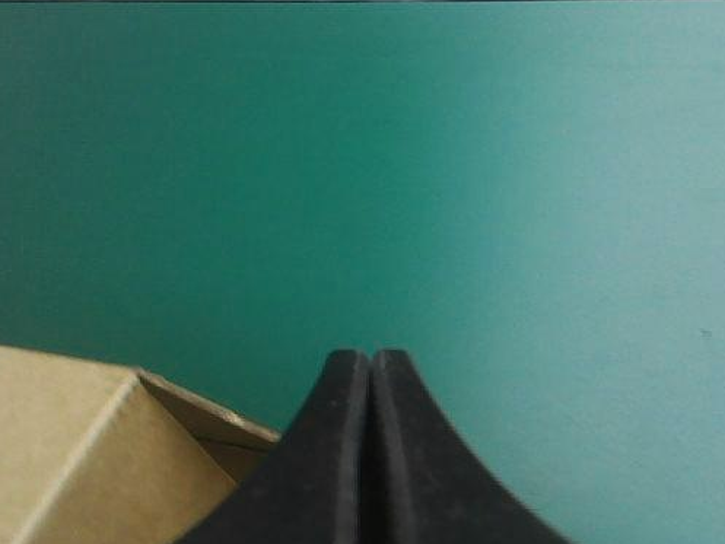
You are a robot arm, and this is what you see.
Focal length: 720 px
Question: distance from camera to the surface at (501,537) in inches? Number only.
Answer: 2.8

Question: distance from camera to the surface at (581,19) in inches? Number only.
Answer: 17.7

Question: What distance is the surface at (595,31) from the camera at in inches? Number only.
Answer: 17.4

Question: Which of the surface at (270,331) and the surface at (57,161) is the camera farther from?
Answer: surface at (57,161)

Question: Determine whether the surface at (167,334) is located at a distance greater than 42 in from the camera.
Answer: No

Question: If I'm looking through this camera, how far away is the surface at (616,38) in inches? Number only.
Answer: 17.1

